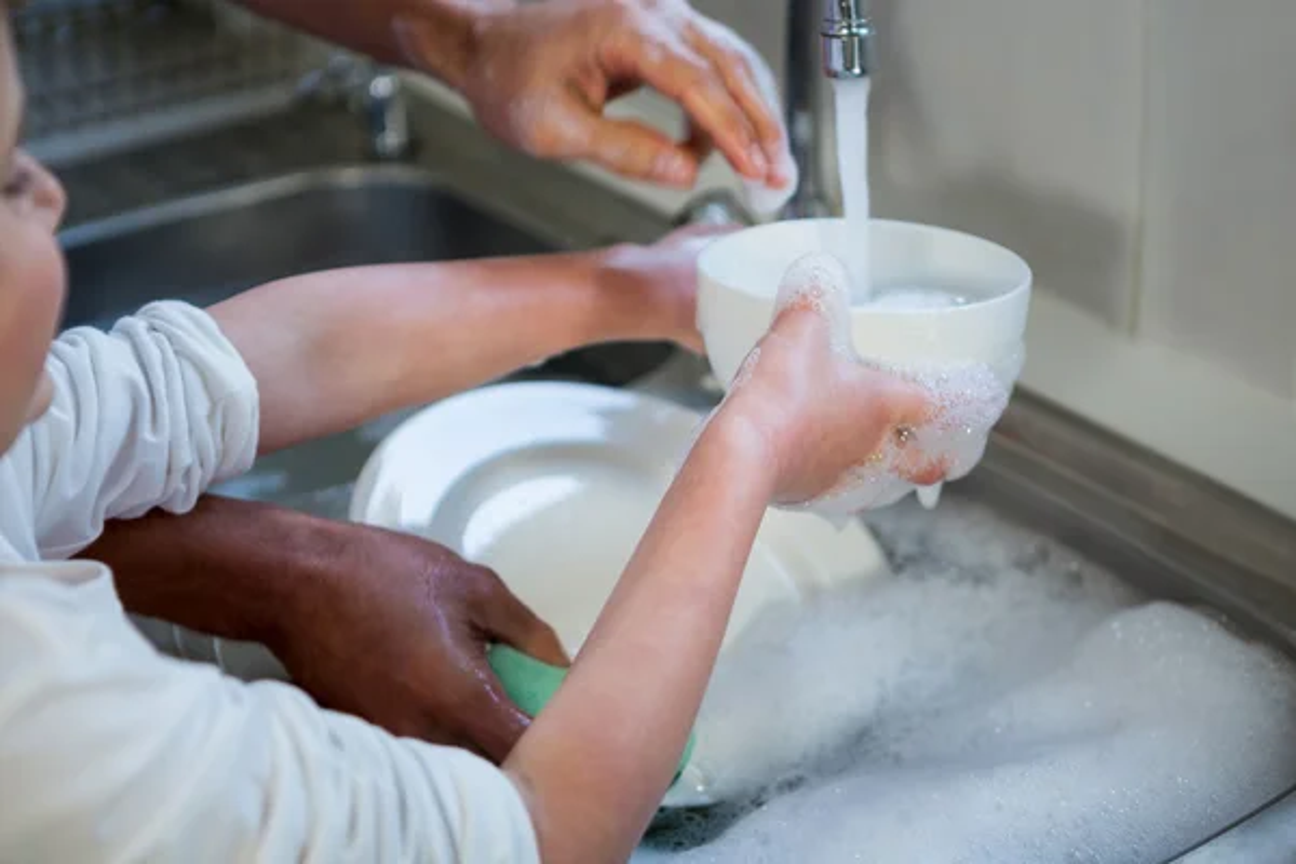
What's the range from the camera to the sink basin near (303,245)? That's 1.562 meters.
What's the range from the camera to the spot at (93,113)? That's 1.629 meters.
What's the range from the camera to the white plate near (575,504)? That's 1.205 meters.
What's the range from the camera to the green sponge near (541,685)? That's 1.048 meters.
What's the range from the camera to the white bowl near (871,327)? That's 1.005 meters.
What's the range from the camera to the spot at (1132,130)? That's 1.195 meters.
